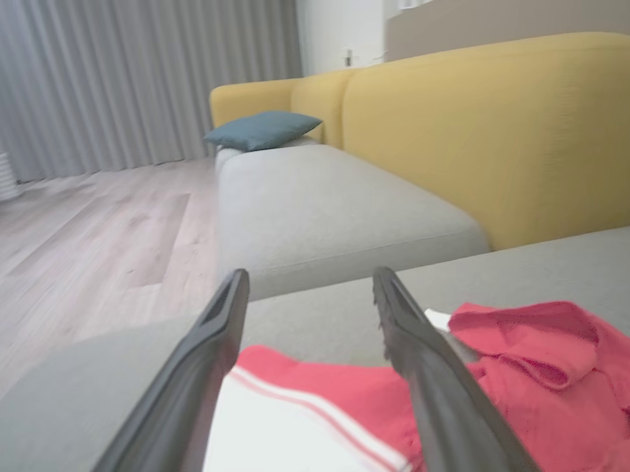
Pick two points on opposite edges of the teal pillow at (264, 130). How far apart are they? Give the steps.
True size ~ 65.0 cm
Edge pixels: (203, 139), (322, 122)
Apparent size = sqrt((322 - 203)**2 + (139 - 122)**2) = 120 px
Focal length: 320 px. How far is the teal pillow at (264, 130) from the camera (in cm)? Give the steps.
Distance from the camera = focal length * true size / apparent size = 320 * 65.0 / 120 = 173.3 cm
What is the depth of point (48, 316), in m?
1.049
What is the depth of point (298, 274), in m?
0.574
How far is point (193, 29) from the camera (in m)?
2.979
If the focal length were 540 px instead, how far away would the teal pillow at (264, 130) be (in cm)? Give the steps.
Distance from the camera = focal length * true size / apparent size = 540 * 65.0 / 120 = 292.5 cm
